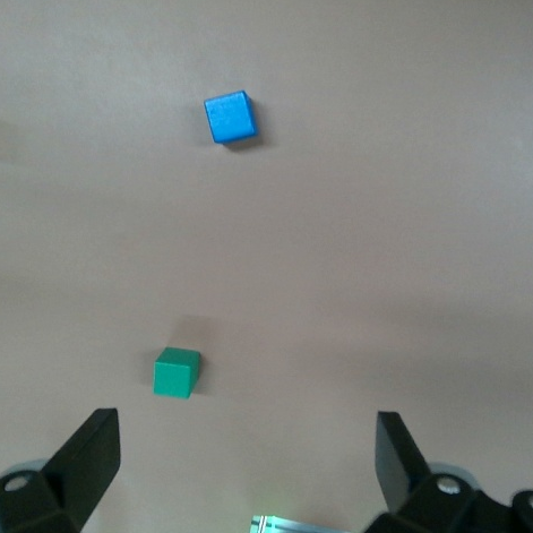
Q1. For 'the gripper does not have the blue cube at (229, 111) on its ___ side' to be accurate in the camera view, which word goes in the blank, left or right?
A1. right

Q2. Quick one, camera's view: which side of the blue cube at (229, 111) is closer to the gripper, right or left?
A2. right

